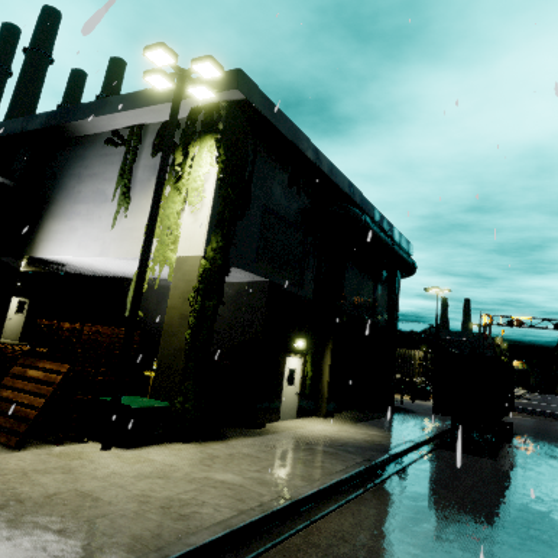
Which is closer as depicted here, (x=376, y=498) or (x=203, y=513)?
(x=203, y=513)

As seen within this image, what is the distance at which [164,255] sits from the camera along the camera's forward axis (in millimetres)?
14551

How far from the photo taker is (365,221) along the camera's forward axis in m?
21.4

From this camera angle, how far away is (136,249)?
601 inches

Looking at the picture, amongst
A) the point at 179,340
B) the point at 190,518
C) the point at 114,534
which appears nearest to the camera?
the point at 114,534

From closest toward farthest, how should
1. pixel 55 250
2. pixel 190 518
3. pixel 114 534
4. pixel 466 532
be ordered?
pixel 114 534
pixel 190 518
pixel 466 532
pixel 55 250

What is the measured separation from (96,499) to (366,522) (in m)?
4.90

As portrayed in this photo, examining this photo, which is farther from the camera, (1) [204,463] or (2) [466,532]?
(1) [204,463]

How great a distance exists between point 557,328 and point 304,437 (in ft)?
132

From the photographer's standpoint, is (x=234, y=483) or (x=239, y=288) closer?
(x=234, y=483)

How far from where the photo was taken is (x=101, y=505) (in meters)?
7.77

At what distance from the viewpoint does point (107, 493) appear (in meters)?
8.32

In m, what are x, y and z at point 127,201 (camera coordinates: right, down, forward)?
(-5.24, -2.78, 15.85)

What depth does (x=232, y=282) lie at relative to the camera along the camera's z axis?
1809 centimetres

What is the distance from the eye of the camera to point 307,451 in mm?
13741

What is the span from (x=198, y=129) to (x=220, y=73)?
10.6 ft

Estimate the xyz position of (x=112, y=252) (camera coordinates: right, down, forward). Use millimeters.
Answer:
(-5691, -1023, 15802)

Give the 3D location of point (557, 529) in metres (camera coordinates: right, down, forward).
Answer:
(5.83, 5.13, 10.46)

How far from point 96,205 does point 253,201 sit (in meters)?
5.78

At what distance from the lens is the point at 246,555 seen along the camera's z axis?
281 inches

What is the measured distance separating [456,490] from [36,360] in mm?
11211

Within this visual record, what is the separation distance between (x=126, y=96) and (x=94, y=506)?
13.0m

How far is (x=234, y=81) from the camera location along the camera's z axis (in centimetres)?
1324
